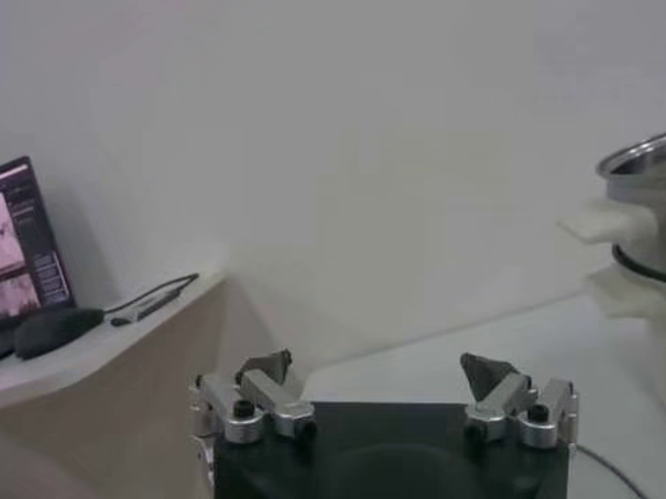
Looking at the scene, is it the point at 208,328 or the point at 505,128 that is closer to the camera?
the point at 505,128

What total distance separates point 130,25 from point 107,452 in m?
0.755

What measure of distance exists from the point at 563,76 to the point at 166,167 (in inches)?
23.85

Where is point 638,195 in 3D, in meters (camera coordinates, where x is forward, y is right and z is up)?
(0.293, 0.211, 0.037)

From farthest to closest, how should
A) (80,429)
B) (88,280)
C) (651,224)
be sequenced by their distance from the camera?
1. (80,429)
2. (88,280)
3. (651,224)

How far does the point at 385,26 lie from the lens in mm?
619

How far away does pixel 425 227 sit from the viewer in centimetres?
66.7

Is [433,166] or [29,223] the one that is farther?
[29,223]

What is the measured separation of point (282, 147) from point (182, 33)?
0.731 ft

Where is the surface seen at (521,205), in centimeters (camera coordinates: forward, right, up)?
(63.3, 27.5, 6.4)

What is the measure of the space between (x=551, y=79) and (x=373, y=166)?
0.892ft

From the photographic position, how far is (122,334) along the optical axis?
48.5 centimetres

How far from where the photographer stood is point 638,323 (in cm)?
51.7

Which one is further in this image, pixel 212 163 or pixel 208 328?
pixel 208 328

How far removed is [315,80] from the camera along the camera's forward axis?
65.4 centimetres

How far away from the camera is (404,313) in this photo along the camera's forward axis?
701 millimetres

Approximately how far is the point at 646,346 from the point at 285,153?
1.755ft

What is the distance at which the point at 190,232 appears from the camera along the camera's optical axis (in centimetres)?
74.3

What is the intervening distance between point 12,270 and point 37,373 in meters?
0.395

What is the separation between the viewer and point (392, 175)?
2.169ft

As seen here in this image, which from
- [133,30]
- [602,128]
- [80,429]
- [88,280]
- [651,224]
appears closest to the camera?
[651,224]

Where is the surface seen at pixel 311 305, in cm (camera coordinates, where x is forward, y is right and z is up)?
(72.8, -3.4, -9.1)

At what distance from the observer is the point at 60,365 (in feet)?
1.466
